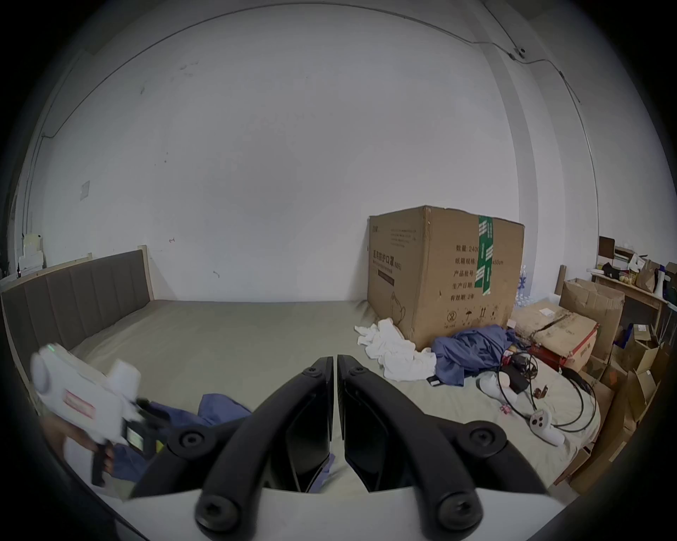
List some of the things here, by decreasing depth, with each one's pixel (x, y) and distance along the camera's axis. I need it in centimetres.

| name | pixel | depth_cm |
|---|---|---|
| white cloth | [383, 342] | 65.3 |
| large cardboard box | [435, 272] | 57.5 |
| dark blue cloth | [460, 355] | 51.1 |

